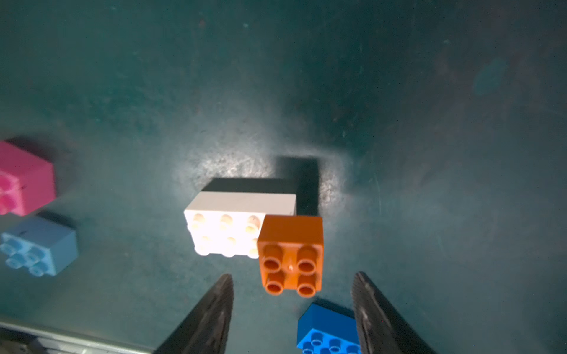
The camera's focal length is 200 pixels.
Prompt: From the camera's angle, does the blue brick located at (54, 242) head right if it's pushed away from the orange square brick located at (290, 239)?
Response: no

Prompt: If the gripper needs to retreat from the blue brick located at (54, 242), does it go left or right from the camera's viewpoint?
Response: right

Prompt: Flicking between left and right images of a stereo camera here, which would appear to jump more: the orange square brick located at (290, 239) or the blue brick located at (54, 242)?
Response: the orange square brick

Prompt: Cutting a taut straight cable from the camera to each object, which object, the blue brick located at (54, 242) or the orange square brick located at (290, 239), gets the shorter cable?
Response: the orange square brick

